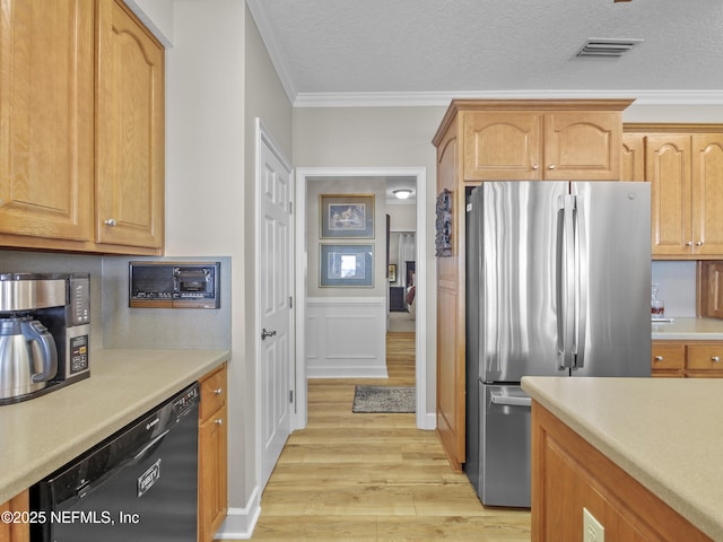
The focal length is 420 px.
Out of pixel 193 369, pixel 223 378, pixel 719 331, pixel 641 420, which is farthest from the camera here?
pixel 719 331

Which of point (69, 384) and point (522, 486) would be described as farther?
point (522, 486)

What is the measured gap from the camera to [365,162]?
3.33 metres

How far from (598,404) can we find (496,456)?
1.34m

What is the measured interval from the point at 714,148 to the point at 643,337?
5.77 feet

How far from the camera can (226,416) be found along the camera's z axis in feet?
6.35

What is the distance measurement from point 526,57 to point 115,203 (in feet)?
8.36

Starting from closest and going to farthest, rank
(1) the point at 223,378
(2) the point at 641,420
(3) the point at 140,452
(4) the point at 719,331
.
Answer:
(2) the point at 641,420, (3) the point at 140,452, (1) the point at 223,378, (4) the point at 719,331

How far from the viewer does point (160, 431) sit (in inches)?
52.4

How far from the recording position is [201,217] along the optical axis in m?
1.96

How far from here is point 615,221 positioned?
2.21 metres

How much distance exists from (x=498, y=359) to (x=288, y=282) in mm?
1582

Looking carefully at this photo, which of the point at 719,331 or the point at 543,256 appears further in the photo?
the point at 719,331

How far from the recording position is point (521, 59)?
8.96 feet

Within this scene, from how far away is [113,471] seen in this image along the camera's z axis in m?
1.08

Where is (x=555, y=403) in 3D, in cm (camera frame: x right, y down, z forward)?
(49, 34, 106)

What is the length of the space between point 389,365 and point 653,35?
4126 mm

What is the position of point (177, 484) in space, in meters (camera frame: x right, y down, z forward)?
(-0.63, 0.74, 1.44)

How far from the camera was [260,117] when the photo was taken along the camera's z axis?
2.24 meters

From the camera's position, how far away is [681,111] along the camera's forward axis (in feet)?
10.8

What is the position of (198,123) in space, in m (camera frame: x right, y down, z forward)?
(-0.76, -0.69, 1.96)

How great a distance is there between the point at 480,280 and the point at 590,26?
157cm

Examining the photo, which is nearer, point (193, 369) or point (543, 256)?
point (193, 369)
